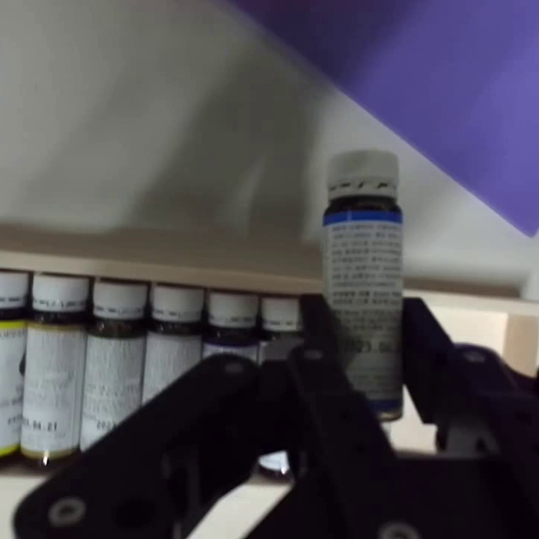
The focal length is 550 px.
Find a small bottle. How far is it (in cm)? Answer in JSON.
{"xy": [363, 255], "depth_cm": 15.6}
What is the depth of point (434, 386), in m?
0.136
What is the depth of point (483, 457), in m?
0.097
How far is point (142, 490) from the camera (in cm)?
8.6
